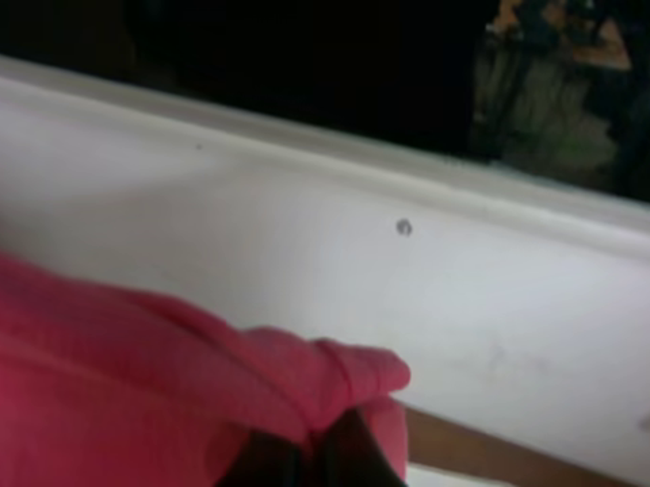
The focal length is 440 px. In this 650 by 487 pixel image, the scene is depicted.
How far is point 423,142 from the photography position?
1.507 ft

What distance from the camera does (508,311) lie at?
1.617ft

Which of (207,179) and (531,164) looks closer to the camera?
(531,164)

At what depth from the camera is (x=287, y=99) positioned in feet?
1.55

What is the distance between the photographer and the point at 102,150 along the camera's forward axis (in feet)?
1.71

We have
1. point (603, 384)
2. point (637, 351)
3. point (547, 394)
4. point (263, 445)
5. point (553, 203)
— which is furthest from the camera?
point (547, 394)

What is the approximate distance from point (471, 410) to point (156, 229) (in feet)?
1.67

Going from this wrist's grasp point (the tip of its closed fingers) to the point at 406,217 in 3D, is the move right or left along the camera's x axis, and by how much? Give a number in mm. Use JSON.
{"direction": "right", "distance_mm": 87}

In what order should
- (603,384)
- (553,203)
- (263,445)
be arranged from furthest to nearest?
(603,384) → (553,203) → (263,445)

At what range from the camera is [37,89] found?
0.50 metres

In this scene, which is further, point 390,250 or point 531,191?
point 390,250

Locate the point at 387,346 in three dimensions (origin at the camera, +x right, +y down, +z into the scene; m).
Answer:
(0.084, 0.139, 0.595)

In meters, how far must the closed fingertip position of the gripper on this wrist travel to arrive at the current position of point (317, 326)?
0.53

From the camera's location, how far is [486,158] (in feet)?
1.47

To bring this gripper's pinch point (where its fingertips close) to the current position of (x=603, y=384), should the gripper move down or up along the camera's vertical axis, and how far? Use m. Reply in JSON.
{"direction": "down", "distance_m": 0.131}

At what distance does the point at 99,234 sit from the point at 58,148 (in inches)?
5.54

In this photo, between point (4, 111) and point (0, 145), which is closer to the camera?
point (4, 111)

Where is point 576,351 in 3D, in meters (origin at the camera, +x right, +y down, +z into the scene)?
(0.281, 0.121, 0.500)

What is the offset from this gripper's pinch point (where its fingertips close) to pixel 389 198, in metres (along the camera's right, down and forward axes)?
(0.068, -0.080, 0.351)

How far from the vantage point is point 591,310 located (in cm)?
45.8

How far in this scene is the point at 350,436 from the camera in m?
0.07

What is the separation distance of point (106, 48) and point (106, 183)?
16.3 centimetres

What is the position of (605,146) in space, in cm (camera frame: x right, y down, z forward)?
(26.3, -9.1, 41.8)

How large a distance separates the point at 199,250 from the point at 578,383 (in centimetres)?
50.0

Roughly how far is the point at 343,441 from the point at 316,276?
48.4cm

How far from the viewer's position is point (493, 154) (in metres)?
0.45

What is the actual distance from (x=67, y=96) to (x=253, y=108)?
219 millimetres
